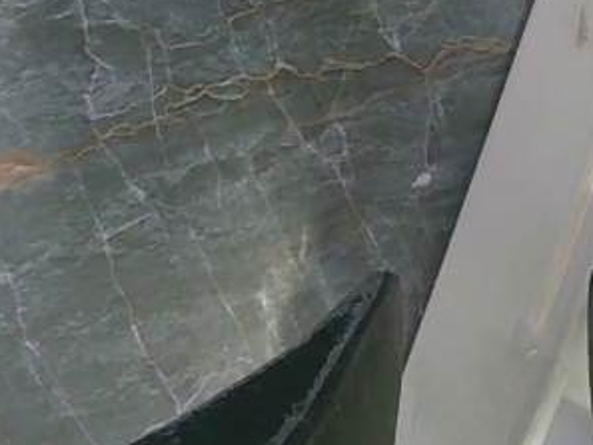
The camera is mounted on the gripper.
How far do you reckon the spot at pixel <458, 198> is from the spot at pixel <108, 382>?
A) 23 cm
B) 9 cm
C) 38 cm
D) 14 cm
B

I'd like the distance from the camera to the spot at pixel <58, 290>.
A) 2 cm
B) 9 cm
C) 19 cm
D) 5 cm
C

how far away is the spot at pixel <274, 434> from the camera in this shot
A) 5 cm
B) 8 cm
B

